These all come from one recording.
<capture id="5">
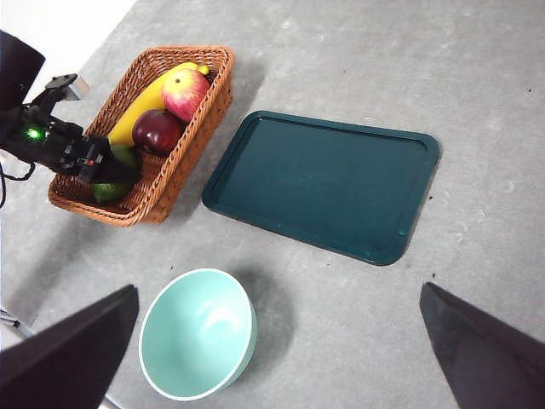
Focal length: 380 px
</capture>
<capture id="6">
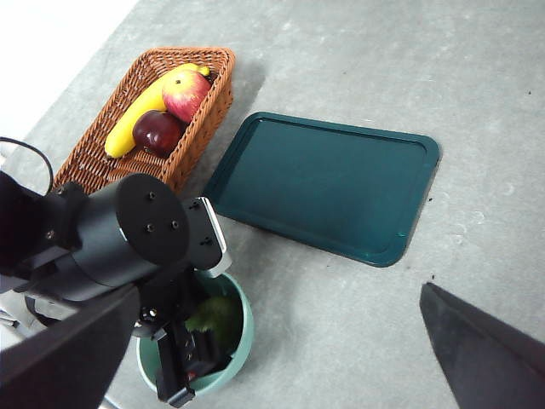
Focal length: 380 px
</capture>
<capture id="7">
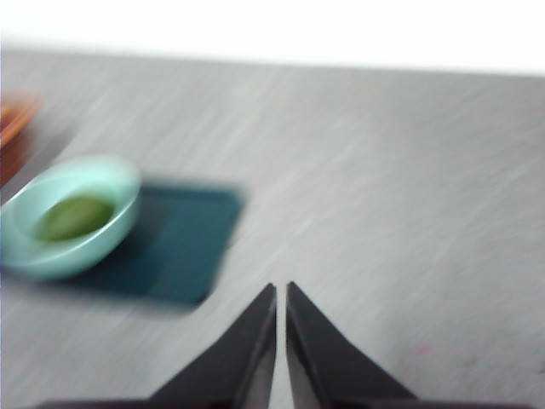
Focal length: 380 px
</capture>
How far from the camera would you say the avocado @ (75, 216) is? 368 millimetres
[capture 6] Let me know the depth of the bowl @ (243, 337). 332 millimetres
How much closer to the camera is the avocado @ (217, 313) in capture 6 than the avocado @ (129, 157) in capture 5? 182 millimetres
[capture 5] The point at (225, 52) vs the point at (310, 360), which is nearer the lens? the point at (310, 360)
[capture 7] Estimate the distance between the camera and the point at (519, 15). 597 millimetres
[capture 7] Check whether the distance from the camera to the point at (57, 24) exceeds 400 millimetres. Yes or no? yes
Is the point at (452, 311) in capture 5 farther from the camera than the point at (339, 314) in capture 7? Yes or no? no
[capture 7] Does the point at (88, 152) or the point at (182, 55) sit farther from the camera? the point at (182, 55)
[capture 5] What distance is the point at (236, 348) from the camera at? 399 millimetres
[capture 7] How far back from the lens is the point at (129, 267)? 386 millimetres
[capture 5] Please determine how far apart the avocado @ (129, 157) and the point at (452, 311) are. 513 millimetres
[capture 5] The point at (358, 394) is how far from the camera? 341 millimetres
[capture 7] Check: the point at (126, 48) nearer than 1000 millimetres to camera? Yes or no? yes
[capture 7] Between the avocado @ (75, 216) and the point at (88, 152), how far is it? 195 millimetres
